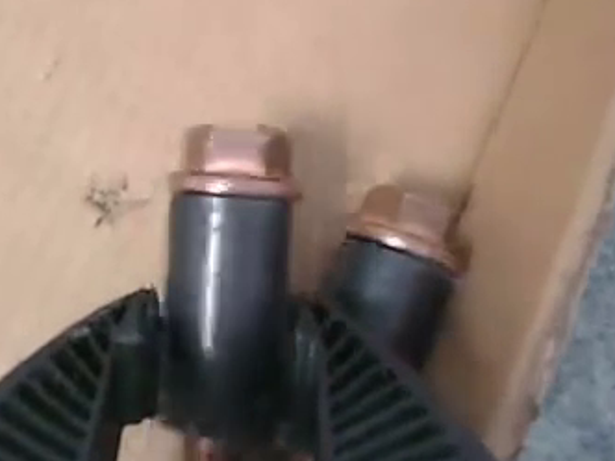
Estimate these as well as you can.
Say the depth of the spot at column 167, row 452. I need it in cm. Answer: Around 13.4 centimeters.
Which is closer: the spot at column 178, row 323, the spot at column 325, row 39? Answer: The spot at column 178, row 323.
Of the spot at column 150, row 173 and the spot at column 475, row 454, which has the smaller depth? Answer: The spot at column 475, row 454.
How far from the camera would you say the spot at column 515, row 23 is (cm)? Answer: Around 14.9 centimeters.
How distant is the spot at column 189, row 182 from the spot at column 515, row 23 (cm)? Answer: Around 7.0 centimeters.
what is distance of the spot at column 189, row 182 to the camera
I need it in cm. Answer: Around 11.5 centimeters.
What's the distance between the spot at column 475, row 454 and the spot at column 178, row 323 (cm)? Answer: Around 4.3 centimeters.
